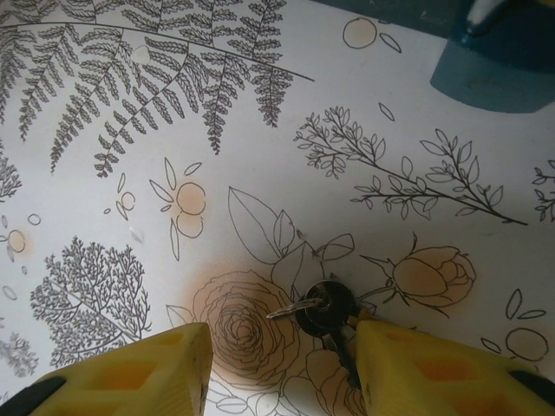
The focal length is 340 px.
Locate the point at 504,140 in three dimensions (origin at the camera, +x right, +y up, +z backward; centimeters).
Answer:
(5.3, 1.6, -7.9)

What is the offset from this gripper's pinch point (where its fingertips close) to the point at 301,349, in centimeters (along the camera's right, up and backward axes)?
(0.5, -0.6, -0.6)

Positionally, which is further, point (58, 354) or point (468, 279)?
point (58, 354)

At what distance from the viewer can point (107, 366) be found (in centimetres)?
6.8

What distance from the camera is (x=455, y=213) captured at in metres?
0.08

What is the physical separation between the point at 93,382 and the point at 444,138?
0.304 ft

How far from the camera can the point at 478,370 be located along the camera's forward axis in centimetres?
6.4

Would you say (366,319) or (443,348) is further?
(366,319)

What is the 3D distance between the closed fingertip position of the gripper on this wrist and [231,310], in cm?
2.1

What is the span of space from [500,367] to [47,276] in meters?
0.15

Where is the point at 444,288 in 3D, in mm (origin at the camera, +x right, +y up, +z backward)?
(42, -21, -86)

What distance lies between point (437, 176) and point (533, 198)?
2.2cm

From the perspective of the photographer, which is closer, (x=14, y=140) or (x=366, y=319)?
(x=366, y=319)

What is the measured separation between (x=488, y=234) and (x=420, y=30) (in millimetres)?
52

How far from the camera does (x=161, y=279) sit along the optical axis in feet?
0.37

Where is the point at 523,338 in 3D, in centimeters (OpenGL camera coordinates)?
(5.9, -3.2, -8.1)

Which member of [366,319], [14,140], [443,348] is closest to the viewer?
[443,348]

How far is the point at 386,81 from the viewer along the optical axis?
0.281 feet

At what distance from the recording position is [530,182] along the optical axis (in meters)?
0.08

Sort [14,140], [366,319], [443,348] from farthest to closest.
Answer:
[14,140] → [366,319] → [443,348]

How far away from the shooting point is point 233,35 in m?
0.10

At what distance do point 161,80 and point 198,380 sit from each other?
0.285 feet

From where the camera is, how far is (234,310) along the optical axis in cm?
10.5

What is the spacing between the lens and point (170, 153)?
107mm

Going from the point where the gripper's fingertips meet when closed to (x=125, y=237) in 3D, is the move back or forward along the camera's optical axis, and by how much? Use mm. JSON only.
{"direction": "forward", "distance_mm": 22}

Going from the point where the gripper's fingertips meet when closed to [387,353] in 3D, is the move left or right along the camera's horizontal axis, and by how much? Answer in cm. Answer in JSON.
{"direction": "right", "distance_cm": 2.2}

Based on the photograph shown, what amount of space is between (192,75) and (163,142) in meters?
0.02
